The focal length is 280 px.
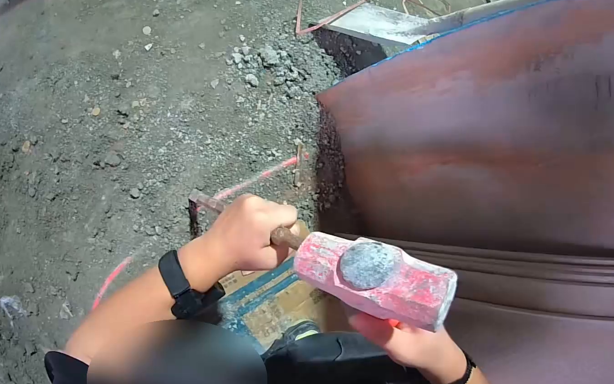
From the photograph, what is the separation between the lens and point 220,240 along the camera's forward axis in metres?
0.269

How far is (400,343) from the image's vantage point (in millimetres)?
195

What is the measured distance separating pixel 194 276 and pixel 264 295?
38.3cm

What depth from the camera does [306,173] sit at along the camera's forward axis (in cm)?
65.0

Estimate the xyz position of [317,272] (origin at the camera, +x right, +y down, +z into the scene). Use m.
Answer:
(0.007, 0.054, 0.182)

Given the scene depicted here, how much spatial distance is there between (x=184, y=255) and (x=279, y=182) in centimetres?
37.3

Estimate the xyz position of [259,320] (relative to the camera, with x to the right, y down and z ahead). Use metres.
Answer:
(-0.110, 0.299, 0.598)

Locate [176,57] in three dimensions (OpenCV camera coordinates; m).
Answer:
(-0.280, -0.293, 0.505)

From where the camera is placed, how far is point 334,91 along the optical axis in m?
0.573

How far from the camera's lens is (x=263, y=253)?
0.848 feet

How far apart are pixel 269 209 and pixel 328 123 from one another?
1.366ft

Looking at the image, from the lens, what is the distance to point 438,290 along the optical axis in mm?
136

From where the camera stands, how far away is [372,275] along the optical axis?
0.504 feet

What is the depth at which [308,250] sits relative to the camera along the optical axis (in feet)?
0.630

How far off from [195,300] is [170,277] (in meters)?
0.036

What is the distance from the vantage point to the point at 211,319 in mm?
540

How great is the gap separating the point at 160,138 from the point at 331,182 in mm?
403

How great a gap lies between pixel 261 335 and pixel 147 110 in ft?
1.866
